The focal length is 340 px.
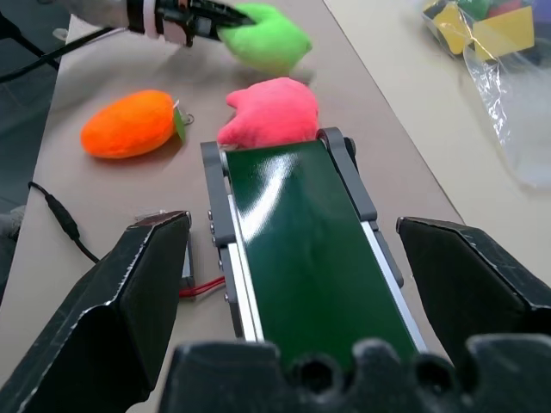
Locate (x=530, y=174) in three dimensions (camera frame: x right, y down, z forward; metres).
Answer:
(0.271, -0.032, 0.353)

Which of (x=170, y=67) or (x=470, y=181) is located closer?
(x=470, y=181)

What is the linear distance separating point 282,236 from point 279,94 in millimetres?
177

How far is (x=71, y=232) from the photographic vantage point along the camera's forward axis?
27.4cm

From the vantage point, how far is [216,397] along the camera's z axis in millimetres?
43

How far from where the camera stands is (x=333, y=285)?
194 mm

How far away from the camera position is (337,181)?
0.806 feet

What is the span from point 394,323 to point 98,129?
294mm

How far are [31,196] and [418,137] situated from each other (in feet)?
1.29

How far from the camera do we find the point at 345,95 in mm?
417

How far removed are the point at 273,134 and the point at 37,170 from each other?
22.6cm

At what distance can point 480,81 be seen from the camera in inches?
16.70

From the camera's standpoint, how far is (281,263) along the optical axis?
0.20 metres

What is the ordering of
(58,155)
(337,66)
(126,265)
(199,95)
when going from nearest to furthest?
(126,265) → (58,155) → (199,95) → (337,66)

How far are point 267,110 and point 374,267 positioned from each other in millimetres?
186

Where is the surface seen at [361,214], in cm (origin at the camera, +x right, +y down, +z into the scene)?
(5.9, 0.6, 22.6)

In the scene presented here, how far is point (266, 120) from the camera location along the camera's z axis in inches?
12.54

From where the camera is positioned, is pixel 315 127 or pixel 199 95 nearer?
pixel 315 127

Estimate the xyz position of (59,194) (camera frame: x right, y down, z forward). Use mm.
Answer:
(-190, -9, 306)

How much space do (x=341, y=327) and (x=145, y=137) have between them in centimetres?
24.0

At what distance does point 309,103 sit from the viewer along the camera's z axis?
1.119 feet

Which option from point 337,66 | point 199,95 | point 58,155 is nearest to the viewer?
point 58,155

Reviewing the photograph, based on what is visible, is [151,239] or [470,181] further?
[470,181]
